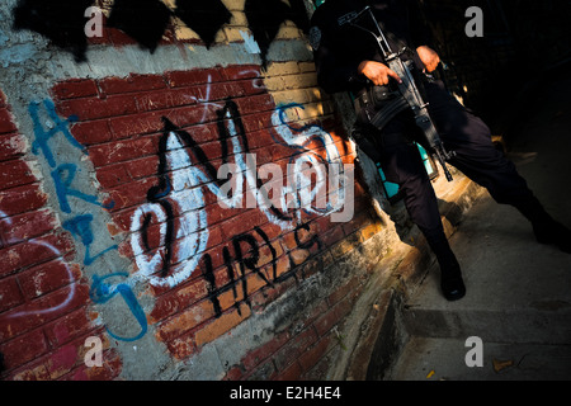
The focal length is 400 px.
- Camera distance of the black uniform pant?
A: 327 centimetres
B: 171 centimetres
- B: 171 centimetres
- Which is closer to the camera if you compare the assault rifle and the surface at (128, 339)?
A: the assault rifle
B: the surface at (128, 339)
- B: the surface at (128, 339)
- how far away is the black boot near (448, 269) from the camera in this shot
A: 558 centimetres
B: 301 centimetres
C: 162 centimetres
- C: 162 centimetres
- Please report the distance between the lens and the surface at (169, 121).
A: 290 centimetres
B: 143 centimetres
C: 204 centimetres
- B: 143 centimetres
